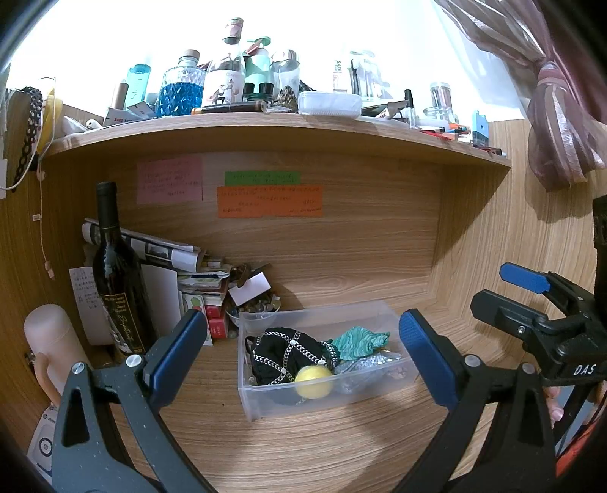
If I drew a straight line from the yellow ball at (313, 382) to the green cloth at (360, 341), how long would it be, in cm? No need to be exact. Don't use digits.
Nine centimetres.
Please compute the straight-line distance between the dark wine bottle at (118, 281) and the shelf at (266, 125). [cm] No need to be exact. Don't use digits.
Twenty-four centimetres.
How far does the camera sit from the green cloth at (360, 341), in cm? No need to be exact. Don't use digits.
Twenty-nine centimetres.
